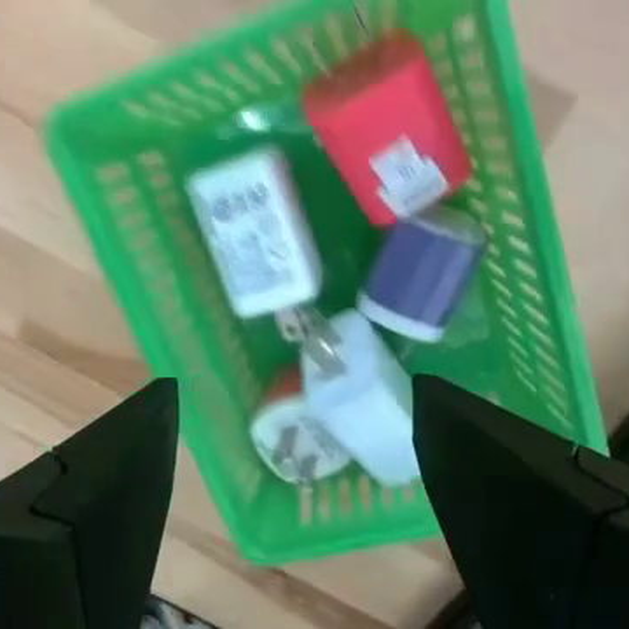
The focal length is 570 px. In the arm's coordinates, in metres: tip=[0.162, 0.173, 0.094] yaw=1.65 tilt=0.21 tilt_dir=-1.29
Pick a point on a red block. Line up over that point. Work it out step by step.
Red block: pixel (392, 116)
Where the gripper would land: (341, 253)
Error right in the picture ≈ 0.012 m
Error up in the picture ≈ 0.049 m
Picture right, in the arm's axes = (cos(yaw), sin(yaw)) = (cos(1.65), sin(1.65)) = (-0.079, 0.997)
Picture up, in the arm's axes = (-sin(yaw), cos(yaw)) = (-0.997, -0.079)
Move = error right · picture right + error up · picture up = 0.012 · (-0.079, 0.997) + 0.049 · (-0.997, -0.079) = (-0.050, 0.008) m
New position = tip + move = (0.162, 0.173) + (-0.050, 0.008) = (0.112, 0.181) m
Length of the move = √((-0.050)² + 0.008²) = 0.051 m
Already lined up (within 0.02 m)? 0.051 ≥ 0.02, so no
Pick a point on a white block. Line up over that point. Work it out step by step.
White block: pixel (255, 228)
Where the gripper would land: (341, 253)
Error right in the picture ≈ -0.023 m
Error up in the picture ≈ 0.017 m
Picture right, in the arm's axes = (cos(yaw), sin(yaw)) = (cos(1.65), sin(1.65)) = (-0.079, 0.997)
Picture up, in the arm's axes = (-sin(yaw), cos(yaw)) = (-0.997, -0.079)
Move = error right · picture right + error up · picture up = -0.023 · (-0.079, 0.997) + 0.017 · (-0.997, -0.079) = (-0.015, -0.024) m
New position = tip + move = (0.162, 0.173) + (-0.015, -0.024) = (0.147, 0.149) m
Length of the move = √((-0.015)² + (-0.024)²) = 0.028 m
Already lined up (within 0.02 m)? 0.028 ≥ 0.02, so no
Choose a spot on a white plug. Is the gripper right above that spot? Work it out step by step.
White plug: pixel (353, 406)
Where the gripper would land: (341, 253)
Error right in the picture ≈ 0.009 m
Error up in the picture ≈ -0.036 m
Picture right, in the arm's axes = (cos(yaw), sin(yaw)) = (cos(1.65), sin(1.65)) = (-0.079, 0.997)
Picture up, in the arm's axes = (-sin(yaw), cos(yaw)) = (-0.997, -0.079)
Move = error right · picture right + error up · picture up = 0.009 · (-0.079, 0.997) + (-0.036) · (-0.997, -0.079) = (0.035, 0.012) m
New position = tip + move = (0.162, 0.173) + (0.035, 0.012) = (0.197, 0.185) m
Length of the move = √(0.035² + 0.012²) = 0.037 m
Lined up (within 0.02 m)? 0.037 ≥ 0.02, so no
